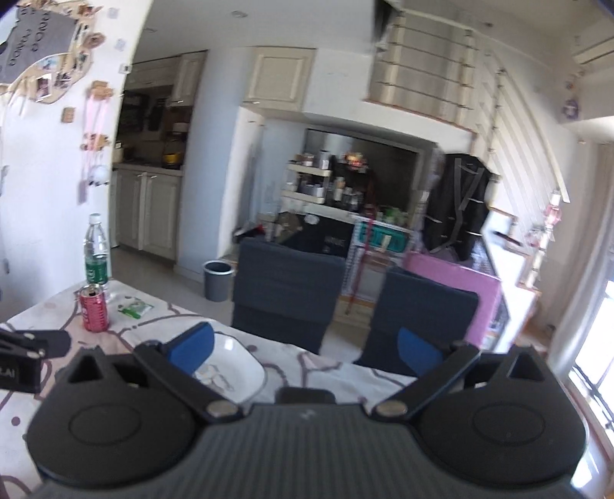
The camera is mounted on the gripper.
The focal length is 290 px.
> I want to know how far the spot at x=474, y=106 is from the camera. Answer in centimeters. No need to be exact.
151
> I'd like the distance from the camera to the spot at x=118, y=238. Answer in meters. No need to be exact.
2.49
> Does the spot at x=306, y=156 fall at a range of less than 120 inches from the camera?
Yes
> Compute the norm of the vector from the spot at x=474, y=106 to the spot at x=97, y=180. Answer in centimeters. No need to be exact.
225
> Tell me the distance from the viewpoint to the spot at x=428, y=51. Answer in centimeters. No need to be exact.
150
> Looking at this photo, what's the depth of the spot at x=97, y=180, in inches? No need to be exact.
37
